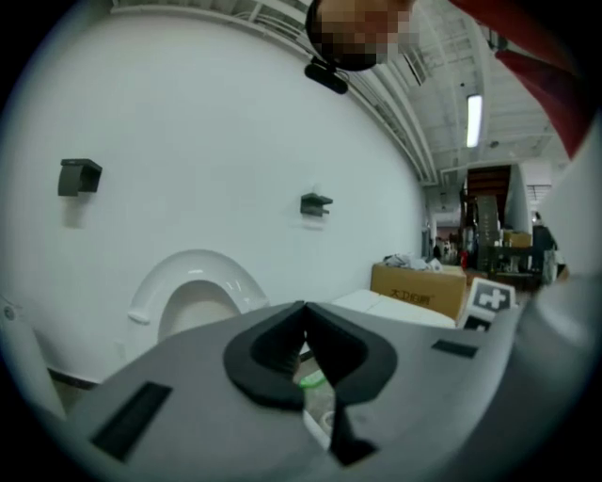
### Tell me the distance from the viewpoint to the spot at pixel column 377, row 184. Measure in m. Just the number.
1.274

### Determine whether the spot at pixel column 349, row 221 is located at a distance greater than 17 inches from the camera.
yep

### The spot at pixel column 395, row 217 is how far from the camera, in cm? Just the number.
157.4

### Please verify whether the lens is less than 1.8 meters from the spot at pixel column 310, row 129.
yep

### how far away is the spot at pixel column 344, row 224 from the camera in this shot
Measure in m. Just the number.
1.011

